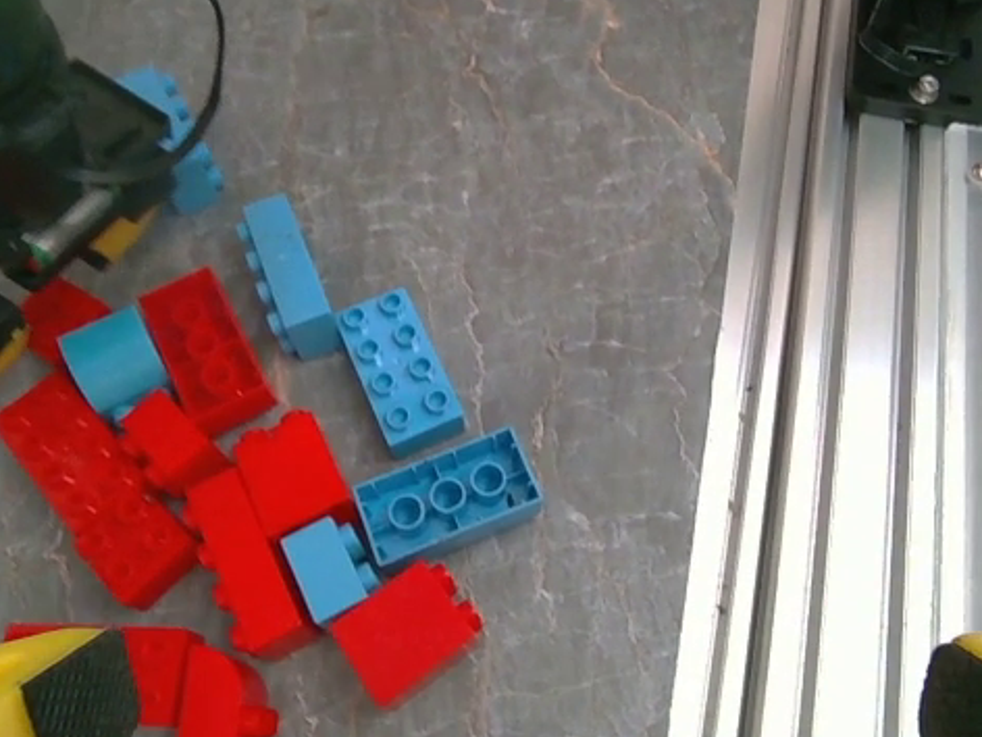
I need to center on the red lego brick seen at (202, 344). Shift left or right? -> left
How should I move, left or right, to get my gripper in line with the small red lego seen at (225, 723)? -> left
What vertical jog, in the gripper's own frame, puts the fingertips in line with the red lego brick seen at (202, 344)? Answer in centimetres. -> 6.3 cm down
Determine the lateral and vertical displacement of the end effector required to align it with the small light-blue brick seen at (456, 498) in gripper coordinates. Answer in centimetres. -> 2.7 cm to the left, then 10.6 cm down
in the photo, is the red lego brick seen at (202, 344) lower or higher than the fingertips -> higher
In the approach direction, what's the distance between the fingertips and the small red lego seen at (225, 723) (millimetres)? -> 113 mm
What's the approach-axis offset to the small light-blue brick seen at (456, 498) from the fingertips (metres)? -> 0.185 m
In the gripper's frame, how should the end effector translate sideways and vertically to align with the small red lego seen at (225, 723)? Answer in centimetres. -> 9.6 cm to the left, then 14.3 cm down
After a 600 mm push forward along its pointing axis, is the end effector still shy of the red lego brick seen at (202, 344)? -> no
